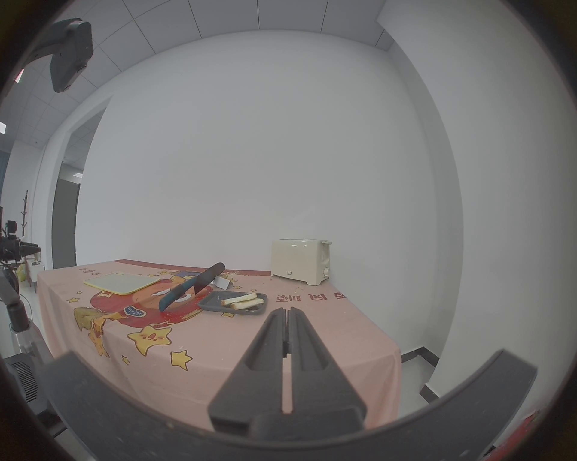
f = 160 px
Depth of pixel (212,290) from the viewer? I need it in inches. About 17.3 inches.
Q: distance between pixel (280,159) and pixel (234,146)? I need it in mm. About 269 millimetres.
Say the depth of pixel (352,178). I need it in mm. About 789 millimetres.
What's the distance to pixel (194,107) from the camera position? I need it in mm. About 764 millimetres.
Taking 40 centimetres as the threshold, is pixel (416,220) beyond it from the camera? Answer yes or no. Yes.
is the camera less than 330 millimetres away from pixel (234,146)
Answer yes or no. No.
